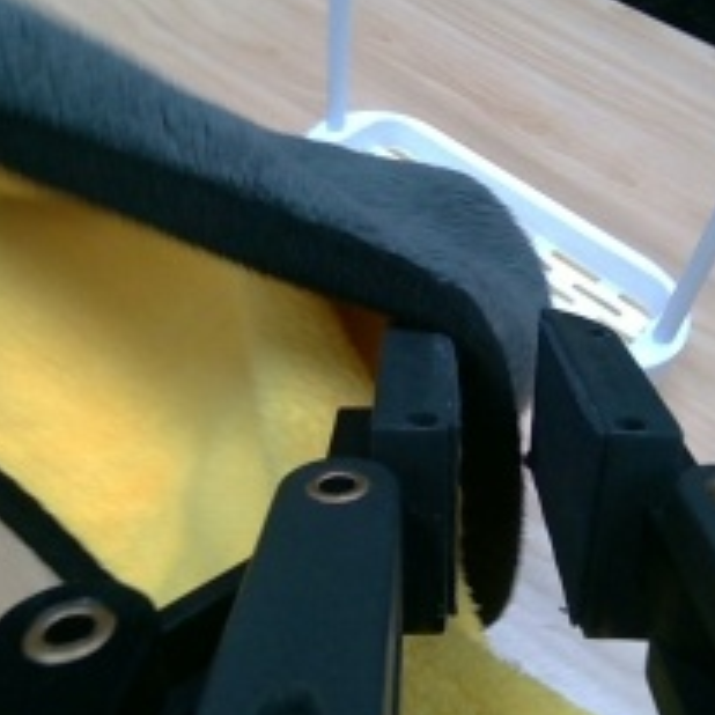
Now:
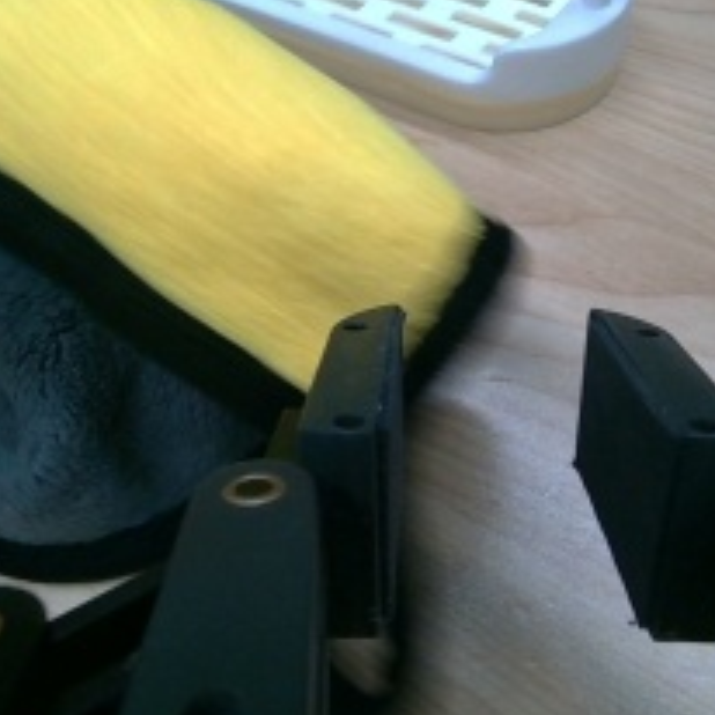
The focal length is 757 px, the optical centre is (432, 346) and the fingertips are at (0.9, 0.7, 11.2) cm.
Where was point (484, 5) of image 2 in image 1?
[572, 303]
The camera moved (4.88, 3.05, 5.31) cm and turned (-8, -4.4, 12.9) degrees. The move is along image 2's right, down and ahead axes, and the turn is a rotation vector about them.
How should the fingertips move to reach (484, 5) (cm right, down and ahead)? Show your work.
In image 1: (572, 303)
Lens distortion: small
Corrected for the turn = (572, 303) rotated by (8, 4.4, -12.9) degrees = (610, 156)
Disparity in y = 156 - 5 = 151 px
Pixels from centre = 156 - 346 = -190 px
Depth = (focal length · move down - pixels from centre · move ahead) / disparity = (757 · 3.05 - (-190) · 5.31) / 151 = (2308.85 - (-1008.9)) / 151 = 3317.75 / 151 = 22.0 cm
Right of the camera = (x - centre x) · depth / focal length = (484 - 432) · 22.0 / 757 = 1.5 cm
Down from the camera = (y - centre y) · depth / focal length = (5 - 346) · 22.0 / 757 = -9.9 cm
From the fingertips = (right, down, depth) - fingertips = (1.5, -9.9, 22.0) - (0.9, 0.7, 11.2) = (0.6, -10.6, 10.8) cm
Between the fingers? no
